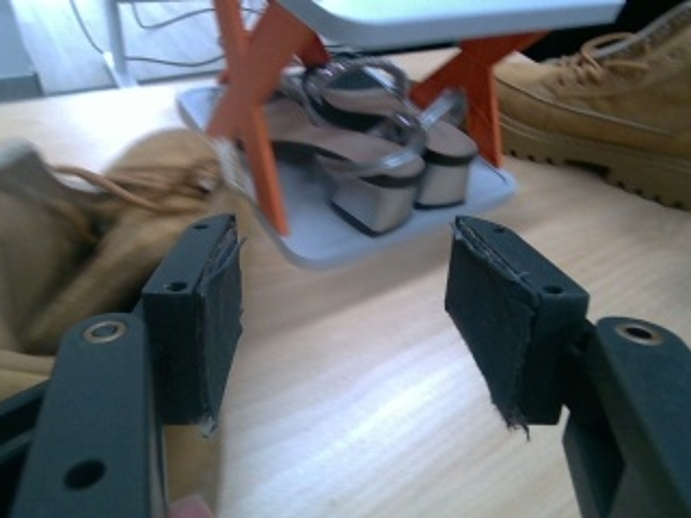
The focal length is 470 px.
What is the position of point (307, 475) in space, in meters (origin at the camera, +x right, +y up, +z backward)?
(-0.020, -0.111, -0.238)

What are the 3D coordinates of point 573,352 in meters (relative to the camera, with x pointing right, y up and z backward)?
(0.038, -0.016, -0.080)

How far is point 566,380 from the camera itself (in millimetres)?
82

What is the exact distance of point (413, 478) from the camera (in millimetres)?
248

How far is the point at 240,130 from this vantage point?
33.6 centimetres

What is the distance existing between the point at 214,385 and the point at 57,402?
32mm

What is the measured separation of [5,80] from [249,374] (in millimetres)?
1596

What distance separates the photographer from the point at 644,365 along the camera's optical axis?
0.068 m

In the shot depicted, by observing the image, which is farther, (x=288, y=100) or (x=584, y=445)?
(x=288, y=100)

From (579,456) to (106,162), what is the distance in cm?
39.2

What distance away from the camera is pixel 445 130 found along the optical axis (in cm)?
38.4

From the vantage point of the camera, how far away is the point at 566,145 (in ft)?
1.540

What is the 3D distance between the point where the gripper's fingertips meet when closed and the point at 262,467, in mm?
174

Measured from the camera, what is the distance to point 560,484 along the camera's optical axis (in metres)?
0.263

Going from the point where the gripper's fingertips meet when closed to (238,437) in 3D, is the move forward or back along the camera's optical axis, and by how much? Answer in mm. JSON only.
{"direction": "forward", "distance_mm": 136}

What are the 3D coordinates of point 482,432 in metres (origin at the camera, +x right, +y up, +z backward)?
(0.078, -0.100, -0.275)

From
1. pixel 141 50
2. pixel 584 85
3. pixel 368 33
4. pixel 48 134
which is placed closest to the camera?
pixel 368 33

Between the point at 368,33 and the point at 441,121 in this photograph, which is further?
the point at 441,121

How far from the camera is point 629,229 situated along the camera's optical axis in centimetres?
44.5

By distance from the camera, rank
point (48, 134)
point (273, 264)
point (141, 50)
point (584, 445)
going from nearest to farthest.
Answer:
1. point (584, 445)
2. point (273, 264)
3. point (48, 134)
4. point (141, 50)

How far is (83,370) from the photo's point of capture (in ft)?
0.208

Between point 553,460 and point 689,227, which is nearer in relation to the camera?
point 553,460

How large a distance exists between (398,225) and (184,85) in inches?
11.06

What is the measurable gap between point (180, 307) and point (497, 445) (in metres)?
0.245

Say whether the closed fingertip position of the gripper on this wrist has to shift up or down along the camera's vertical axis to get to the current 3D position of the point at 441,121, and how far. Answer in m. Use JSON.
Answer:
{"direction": "up", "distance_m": 0.109}

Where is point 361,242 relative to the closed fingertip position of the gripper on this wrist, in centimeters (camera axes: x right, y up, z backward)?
(1.4, 0.7, -24.1)

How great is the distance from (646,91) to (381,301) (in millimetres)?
308
